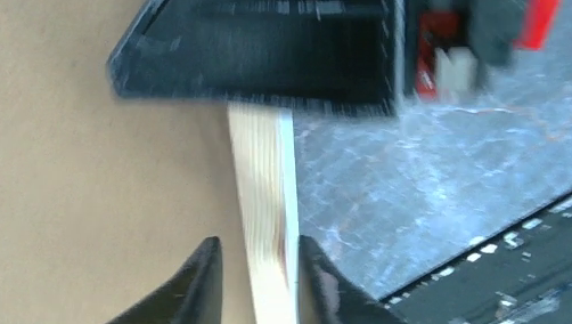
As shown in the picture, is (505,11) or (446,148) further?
(446,148)

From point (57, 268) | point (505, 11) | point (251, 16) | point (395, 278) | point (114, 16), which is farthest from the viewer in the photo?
point (395, 278)

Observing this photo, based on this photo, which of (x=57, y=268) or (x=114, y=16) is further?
(x=57, y=268)

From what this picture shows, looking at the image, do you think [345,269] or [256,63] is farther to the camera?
[345,269]

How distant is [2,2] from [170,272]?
190 millimetres

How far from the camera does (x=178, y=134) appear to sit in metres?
0.30

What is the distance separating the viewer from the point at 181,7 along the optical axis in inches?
4.90

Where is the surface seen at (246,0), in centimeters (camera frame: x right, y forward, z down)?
(-1.0, 11.9, -3.8)

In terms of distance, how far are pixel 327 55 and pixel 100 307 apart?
28.0 centimetres

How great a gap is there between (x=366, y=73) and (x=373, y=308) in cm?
5.2

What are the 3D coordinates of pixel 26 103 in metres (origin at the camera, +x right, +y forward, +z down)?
(-0.156, 0.290, -0.035)

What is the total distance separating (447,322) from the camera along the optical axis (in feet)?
1.18

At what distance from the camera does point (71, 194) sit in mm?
307

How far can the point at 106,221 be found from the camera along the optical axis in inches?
12.34

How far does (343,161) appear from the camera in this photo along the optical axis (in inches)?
12.66

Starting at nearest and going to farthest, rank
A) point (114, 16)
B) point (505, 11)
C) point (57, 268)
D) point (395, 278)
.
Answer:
point (505, 11) → point (114, 16) → point (57, 268) → point (395, 278)

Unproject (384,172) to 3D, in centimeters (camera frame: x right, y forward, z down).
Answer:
(6.4, 32.6, 0.7)

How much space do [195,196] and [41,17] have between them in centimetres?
13.8

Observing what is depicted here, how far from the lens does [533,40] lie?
283mm

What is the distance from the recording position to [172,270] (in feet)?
1.07

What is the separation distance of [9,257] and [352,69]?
0.29 meters

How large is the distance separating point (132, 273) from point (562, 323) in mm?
313

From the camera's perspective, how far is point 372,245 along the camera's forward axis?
33.8 centimetres
